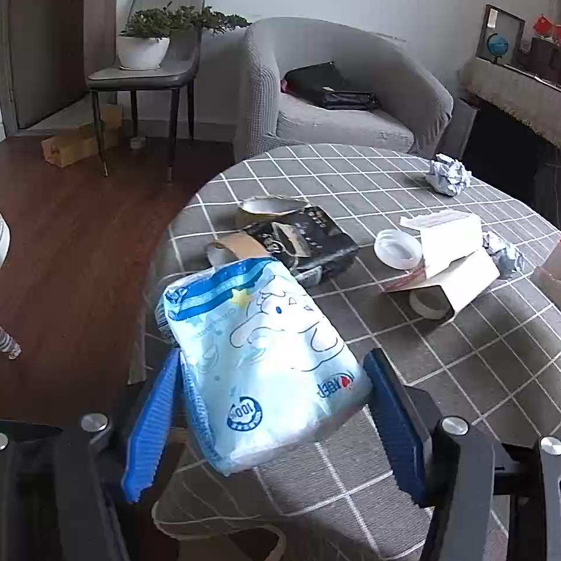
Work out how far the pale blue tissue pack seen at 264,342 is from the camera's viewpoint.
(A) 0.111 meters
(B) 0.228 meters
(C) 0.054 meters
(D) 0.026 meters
(A)
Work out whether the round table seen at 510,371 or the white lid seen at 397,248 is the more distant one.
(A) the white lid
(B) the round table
(A)
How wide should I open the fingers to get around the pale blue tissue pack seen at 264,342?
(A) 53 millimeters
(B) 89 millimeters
(A)
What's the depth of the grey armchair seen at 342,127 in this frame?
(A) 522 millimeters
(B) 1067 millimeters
(B)
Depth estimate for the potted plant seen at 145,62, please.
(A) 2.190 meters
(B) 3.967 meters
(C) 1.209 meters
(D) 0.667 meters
(C)
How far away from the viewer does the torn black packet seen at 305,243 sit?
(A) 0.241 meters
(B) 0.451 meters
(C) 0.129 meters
(A)
